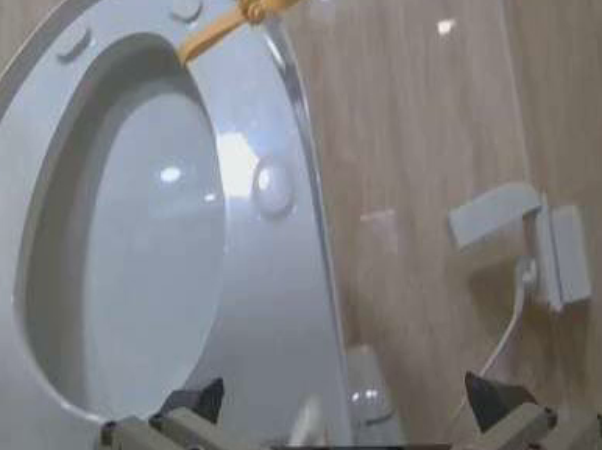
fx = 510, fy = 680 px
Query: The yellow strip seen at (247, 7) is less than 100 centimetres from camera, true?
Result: Yep.
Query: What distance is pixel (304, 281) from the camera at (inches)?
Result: Roughly 15.4 inches.
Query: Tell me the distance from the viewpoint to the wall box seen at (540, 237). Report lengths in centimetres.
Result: Roughly 58.4 centimetres.
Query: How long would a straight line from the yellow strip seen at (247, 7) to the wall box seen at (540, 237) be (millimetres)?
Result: Roughly 389 millimetres.
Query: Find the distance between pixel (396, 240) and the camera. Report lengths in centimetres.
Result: Roughly 74.1 centimetres.
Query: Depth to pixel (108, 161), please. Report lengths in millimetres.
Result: Roughly 553 millimetres.
